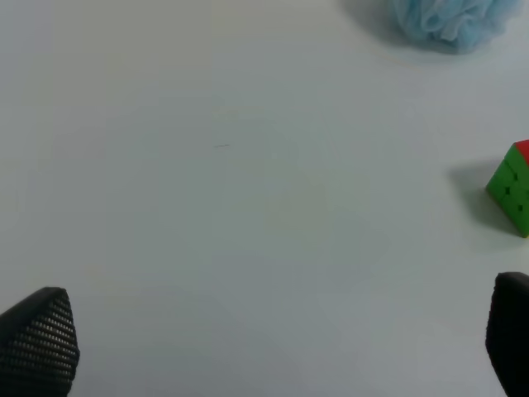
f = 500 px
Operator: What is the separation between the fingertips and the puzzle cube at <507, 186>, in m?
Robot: About 0.352 metres.
